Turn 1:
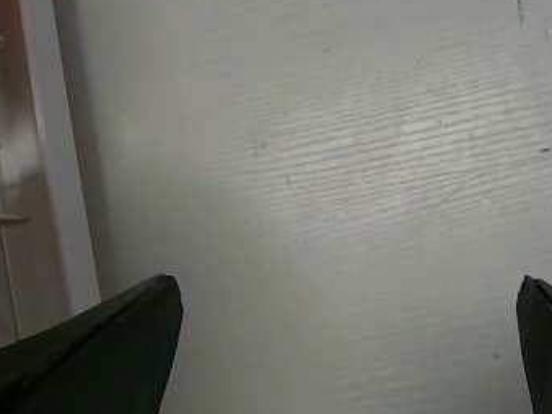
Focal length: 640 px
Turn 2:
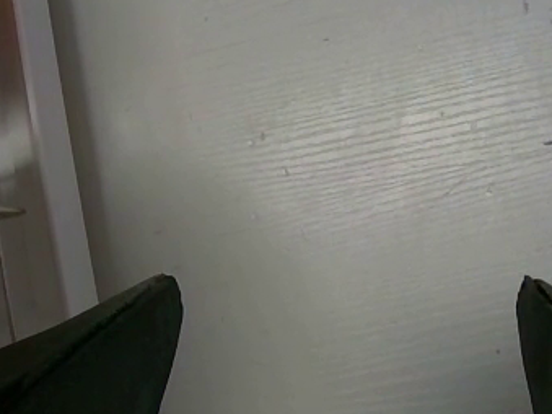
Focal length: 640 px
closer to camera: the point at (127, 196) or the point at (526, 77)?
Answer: The point at (526, 77).
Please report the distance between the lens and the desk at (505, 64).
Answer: 28.4 cm.
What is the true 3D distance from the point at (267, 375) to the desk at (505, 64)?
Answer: 19.0 cm.
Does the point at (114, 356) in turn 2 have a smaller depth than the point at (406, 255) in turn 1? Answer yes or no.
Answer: Yes.
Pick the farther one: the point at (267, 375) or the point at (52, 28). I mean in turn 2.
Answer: The point at (52, 28).
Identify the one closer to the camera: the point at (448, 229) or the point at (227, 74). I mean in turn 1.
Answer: The point at (448, 229).
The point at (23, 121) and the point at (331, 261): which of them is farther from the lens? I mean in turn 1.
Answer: The point at (23, 121).
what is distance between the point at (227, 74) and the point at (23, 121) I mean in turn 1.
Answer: 11.6 cm.
